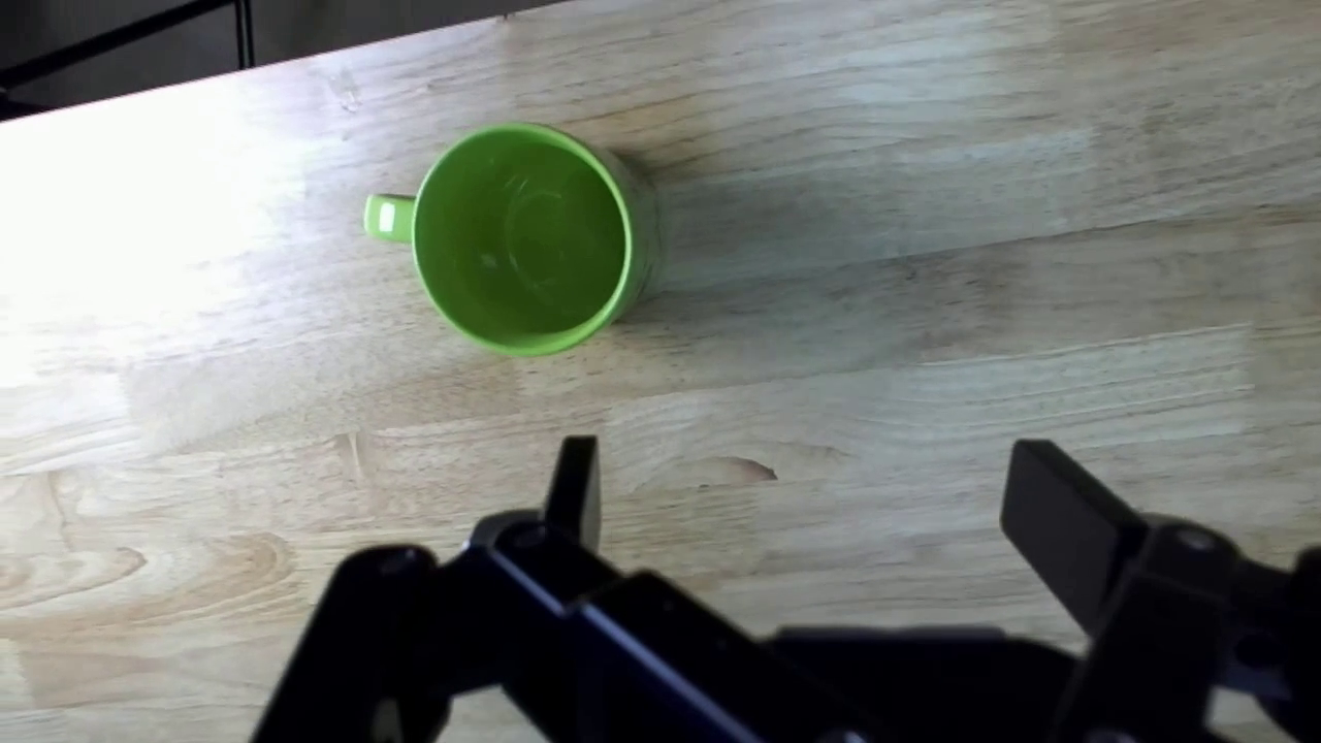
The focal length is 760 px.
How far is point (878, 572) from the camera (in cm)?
38.8
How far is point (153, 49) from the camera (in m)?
1.097
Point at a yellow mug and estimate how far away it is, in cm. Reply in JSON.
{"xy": [520, 243], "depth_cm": 37.0}
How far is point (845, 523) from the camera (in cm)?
38.5
